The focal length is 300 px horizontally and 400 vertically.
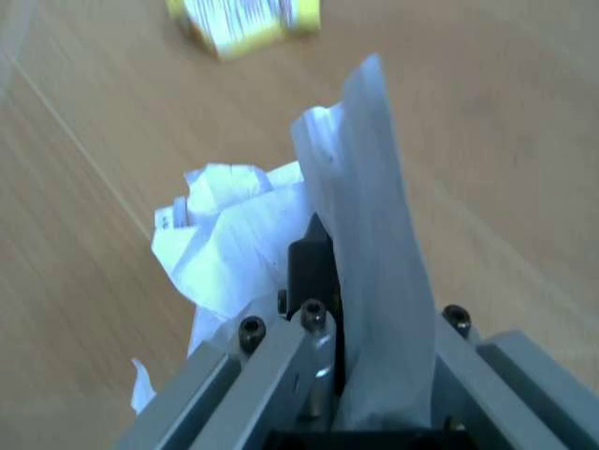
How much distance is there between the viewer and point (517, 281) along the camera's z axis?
0.194 metres

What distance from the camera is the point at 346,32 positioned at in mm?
260

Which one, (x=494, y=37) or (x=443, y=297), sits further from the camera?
(x=494, y=37)

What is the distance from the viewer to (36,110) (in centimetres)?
23.9

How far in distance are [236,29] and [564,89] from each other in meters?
0.263

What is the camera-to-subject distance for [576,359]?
0.180 m

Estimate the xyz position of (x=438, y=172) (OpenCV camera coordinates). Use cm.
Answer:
(10.1, -2.9, 21.8)

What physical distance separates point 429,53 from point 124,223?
256mm

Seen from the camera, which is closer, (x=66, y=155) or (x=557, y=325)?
(x=557, y=325)

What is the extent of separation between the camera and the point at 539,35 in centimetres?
25.6

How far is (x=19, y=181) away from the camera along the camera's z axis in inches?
8.65

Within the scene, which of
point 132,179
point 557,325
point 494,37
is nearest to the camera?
point 557,325

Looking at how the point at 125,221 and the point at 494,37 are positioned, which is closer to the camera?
the point at 125,221

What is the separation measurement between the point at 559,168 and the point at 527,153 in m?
0.022

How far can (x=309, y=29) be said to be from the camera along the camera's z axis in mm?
258

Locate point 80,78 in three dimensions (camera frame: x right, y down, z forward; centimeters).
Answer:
(-17.8, -9.1, 24.8)

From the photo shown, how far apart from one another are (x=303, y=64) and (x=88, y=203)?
18.0cm

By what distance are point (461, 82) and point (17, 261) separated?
0.338 meters

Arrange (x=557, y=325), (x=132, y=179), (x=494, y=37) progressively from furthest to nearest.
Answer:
1. (x=494, y=37)
2. (x=132, y=179)
3. (x=557, y=325)

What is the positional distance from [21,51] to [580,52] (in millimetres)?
468

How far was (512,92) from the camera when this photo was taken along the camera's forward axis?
0.239 meters

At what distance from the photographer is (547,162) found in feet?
0.722

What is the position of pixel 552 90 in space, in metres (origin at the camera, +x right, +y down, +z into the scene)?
(0.201, -0.080, 0.239)
